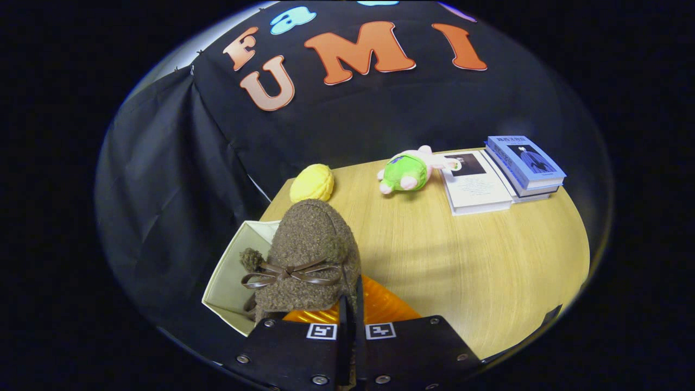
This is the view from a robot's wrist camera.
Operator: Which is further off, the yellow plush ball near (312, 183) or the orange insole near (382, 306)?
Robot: the yellow plush ball
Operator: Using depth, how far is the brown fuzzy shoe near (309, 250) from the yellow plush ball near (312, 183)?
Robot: 466mm
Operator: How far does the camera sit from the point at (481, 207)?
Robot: 356mm
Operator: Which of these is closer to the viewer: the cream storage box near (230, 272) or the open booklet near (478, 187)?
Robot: the cream storage box
